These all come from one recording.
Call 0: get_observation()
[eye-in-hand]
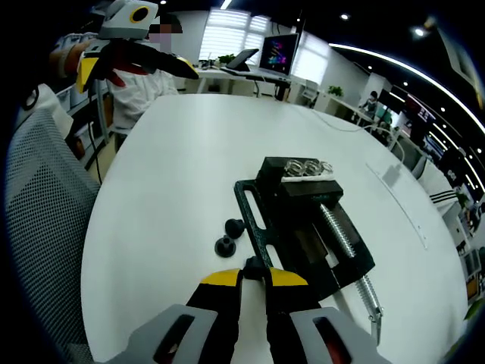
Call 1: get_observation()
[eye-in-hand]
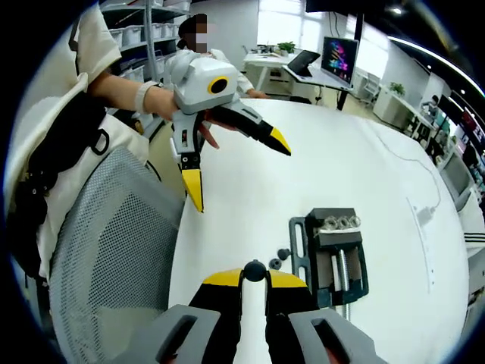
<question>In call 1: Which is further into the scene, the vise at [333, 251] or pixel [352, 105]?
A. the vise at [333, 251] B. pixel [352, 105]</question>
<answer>B</answer>
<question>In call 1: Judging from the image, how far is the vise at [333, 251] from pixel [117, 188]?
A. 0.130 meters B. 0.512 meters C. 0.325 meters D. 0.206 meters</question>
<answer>C</answer>
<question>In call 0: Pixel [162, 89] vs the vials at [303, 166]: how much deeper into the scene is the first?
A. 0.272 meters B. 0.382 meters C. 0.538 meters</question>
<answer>C</answer>
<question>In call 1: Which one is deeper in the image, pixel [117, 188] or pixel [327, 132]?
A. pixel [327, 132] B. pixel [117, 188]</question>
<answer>A</answer>
